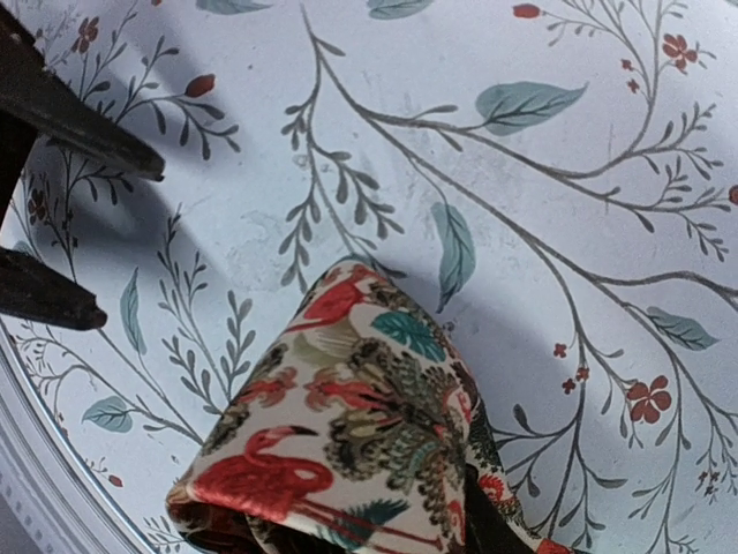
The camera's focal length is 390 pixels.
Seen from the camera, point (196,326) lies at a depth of 11.1 centimeters.
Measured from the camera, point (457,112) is 9.4 centimeters away.
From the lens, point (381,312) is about 7.7 centimeters away.
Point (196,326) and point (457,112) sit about 9.6 centimeters from each other.
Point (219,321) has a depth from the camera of 10.9 centimeters.
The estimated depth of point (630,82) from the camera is 8.4 centimeters.
